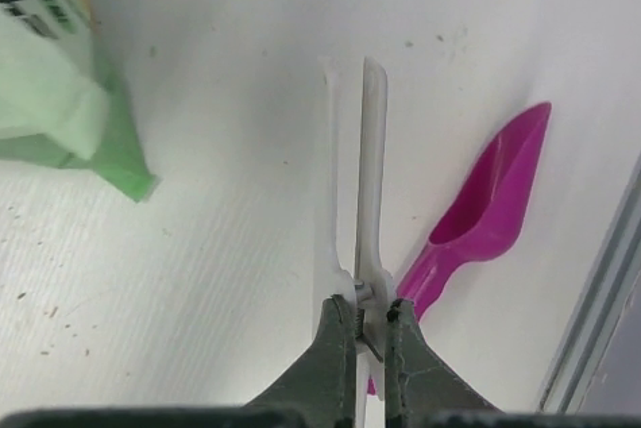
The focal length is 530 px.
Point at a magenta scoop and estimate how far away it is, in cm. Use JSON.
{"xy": [479, 228], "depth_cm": 33.1}
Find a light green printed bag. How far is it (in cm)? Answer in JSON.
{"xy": [38, 97], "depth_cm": 16.5}
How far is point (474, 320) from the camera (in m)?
0.396
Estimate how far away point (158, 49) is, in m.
0.340
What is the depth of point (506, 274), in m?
0.398
